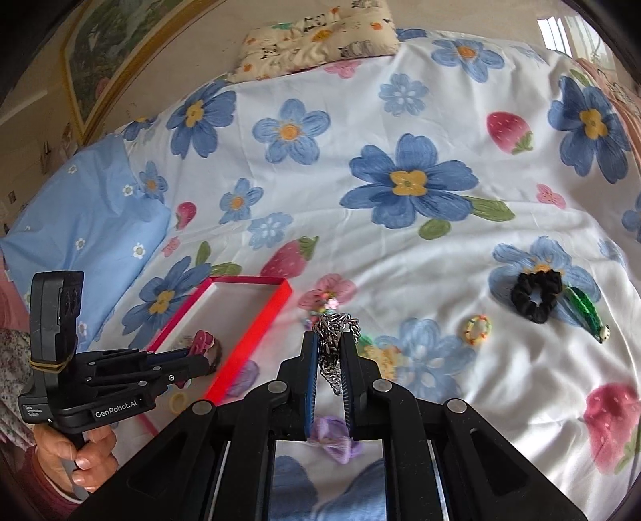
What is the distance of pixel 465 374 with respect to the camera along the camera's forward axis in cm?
19.1

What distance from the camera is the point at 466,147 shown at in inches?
16.66

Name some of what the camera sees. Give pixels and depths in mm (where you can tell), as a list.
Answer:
- black scrunchie (537, 294): 200 mm
- bead ring (478, 328)
- blue pillow (88, 232)
- green clip (585, 312)
- box (256, 340): 303 mm
- silver chain (334, 332)

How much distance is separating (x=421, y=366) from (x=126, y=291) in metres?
0.791

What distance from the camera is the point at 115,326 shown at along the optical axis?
0.470 metres

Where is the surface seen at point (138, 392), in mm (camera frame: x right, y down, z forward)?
(-121, 76, 112)

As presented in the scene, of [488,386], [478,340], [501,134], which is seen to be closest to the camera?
[488,386]

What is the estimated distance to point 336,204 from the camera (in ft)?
1.650

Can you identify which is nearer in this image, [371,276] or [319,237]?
[371,276]

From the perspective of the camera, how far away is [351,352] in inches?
3.83

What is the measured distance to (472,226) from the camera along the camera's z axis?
336 millimetres

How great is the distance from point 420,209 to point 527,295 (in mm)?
258

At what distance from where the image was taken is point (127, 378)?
123mm

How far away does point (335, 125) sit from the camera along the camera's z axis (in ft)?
1.587

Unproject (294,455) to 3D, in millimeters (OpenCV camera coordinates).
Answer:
(-27, 161, 176)

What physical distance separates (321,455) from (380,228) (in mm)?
339

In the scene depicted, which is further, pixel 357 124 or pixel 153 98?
pixel 153 98

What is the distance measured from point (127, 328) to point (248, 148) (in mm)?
539
